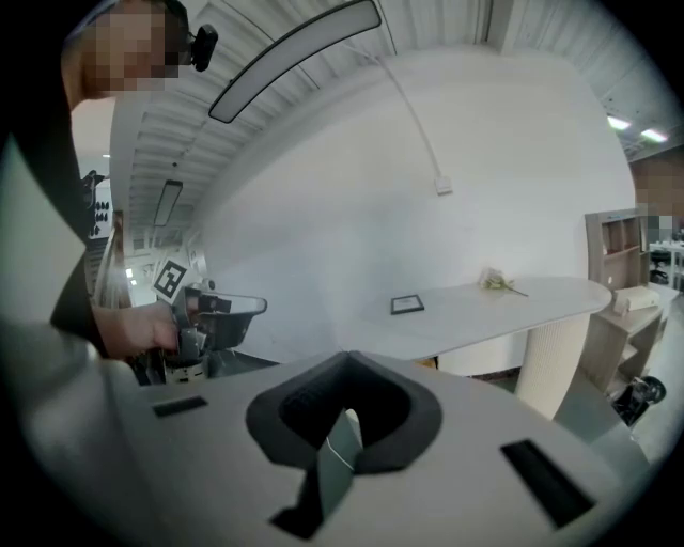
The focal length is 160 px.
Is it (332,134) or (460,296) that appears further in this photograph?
(332,134)

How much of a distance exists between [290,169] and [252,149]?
0.724 m

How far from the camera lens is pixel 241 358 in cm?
193.4

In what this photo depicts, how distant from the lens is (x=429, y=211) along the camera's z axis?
84.5 cm

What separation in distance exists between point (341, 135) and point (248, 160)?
111.7cm

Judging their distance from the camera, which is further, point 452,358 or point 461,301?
point 452,358

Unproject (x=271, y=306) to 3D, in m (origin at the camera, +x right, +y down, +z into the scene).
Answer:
(-0.719, 0.345, 1.490)

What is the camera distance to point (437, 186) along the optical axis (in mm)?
773

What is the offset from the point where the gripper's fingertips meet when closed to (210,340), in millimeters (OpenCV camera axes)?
(-219, 63, 104)

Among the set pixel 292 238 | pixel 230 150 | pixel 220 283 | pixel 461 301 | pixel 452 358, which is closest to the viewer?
pixel 461 301

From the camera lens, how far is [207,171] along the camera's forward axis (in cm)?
157.1

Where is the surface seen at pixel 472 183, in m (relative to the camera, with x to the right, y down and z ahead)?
(0.735, -0.506, 0.713)

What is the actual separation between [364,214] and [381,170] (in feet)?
0.994

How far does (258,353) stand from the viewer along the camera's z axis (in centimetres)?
178.2

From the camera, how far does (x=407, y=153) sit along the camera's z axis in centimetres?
82.9

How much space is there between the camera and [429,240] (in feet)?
2.866

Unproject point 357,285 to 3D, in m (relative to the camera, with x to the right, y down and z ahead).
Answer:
(0.086, 0.101, 1.096)

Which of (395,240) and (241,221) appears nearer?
(395,240)

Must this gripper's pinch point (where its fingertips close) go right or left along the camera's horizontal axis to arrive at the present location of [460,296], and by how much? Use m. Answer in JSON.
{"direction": "right", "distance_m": 0.576}

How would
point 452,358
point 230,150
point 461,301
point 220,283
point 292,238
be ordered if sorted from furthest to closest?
1. point 220,283
2. point 230,150
3. point 292,238
4. point 452,358
5. point 461,301

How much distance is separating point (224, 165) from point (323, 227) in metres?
1.845

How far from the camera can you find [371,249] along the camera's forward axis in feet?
3.341

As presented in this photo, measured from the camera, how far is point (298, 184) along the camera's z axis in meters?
1.165

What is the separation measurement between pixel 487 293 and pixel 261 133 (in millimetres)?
2306

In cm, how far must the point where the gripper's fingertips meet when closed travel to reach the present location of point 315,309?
121.6

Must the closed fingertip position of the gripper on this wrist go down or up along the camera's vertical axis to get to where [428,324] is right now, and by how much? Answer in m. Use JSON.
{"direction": "down", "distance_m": 0.146}

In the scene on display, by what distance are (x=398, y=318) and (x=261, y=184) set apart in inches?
63.54
